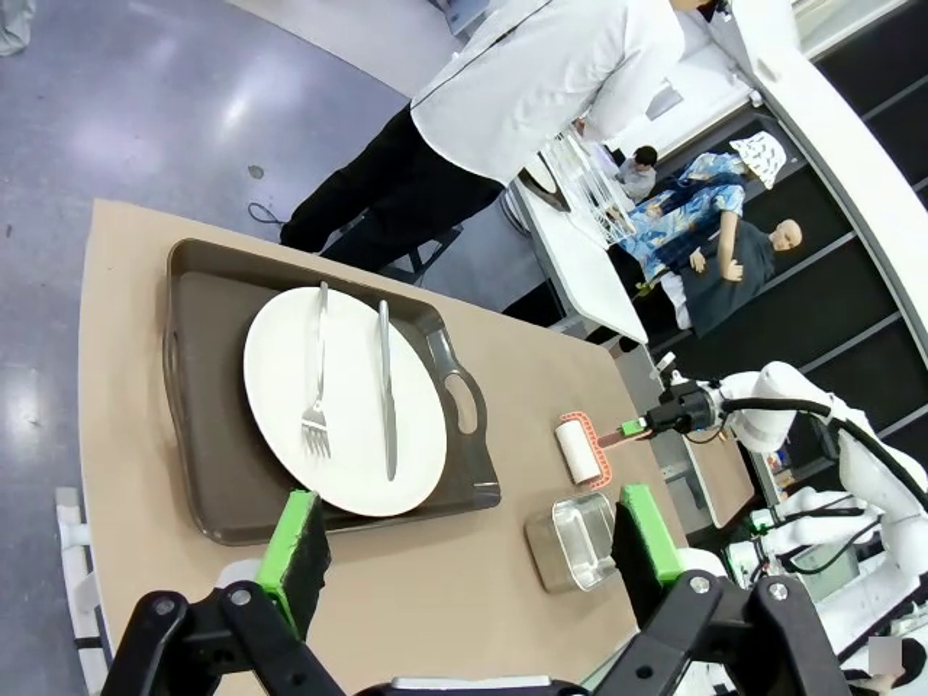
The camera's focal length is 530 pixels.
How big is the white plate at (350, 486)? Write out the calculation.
True size ~ 25.3 cm
Edges: (278, 295), (410, 509)
Size in pixels = sqrt((410 - 278)**2 + (509 - 295)**2) = 251 px
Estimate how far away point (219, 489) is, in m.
0.39
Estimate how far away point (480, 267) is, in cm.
276.2
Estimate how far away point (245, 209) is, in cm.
156.7
